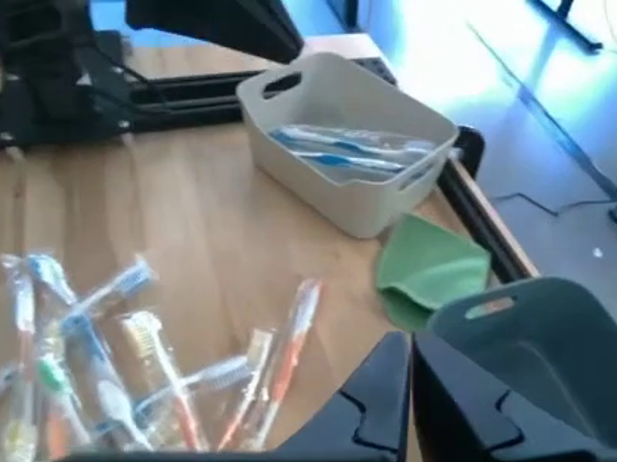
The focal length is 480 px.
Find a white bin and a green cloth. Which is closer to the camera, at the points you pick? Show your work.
White bin: at (341, 98), depth ~ 53.8 cm
Green cloth: at (434, 264), depth ~ 44.1 cm
Depths: 44.1 < 53.8
Closer to the camera: green cloth
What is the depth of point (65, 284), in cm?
39.2
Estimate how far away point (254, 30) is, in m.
0.23
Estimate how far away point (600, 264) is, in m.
1.66
